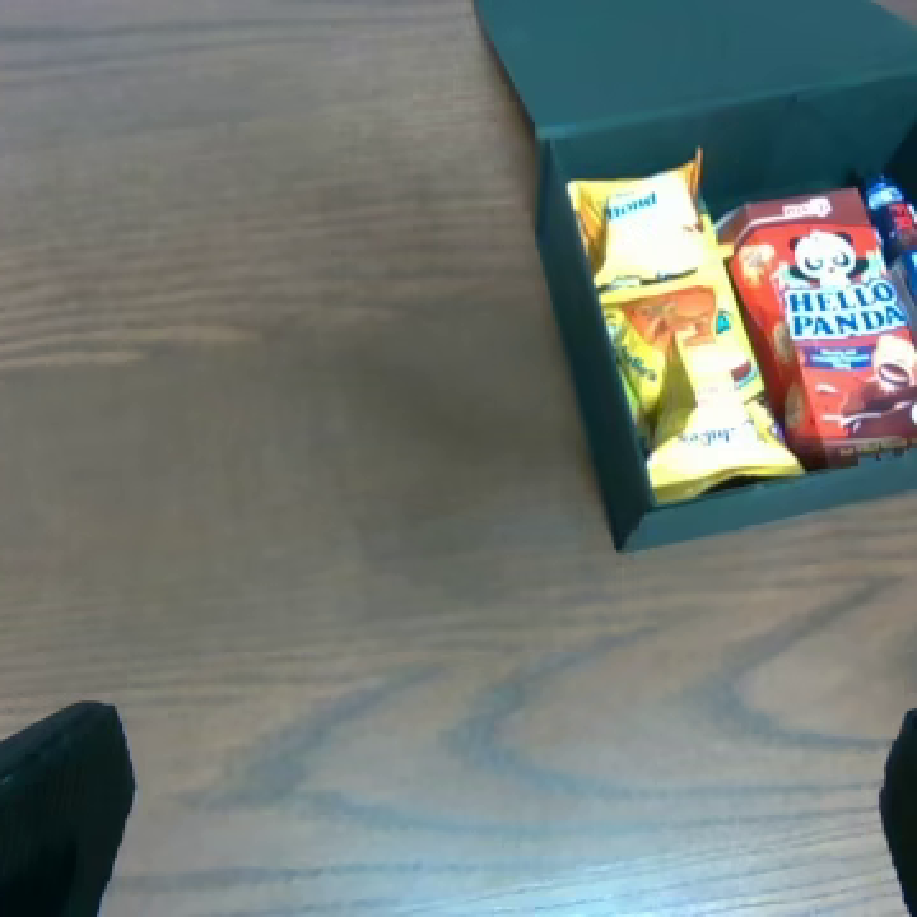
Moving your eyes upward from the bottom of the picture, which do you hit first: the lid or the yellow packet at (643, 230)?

The yellow packet

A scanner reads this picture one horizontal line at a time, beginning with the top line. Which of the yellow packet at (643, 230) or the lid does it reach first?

The lid

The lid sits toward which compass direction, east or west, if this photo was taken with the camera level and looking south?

West

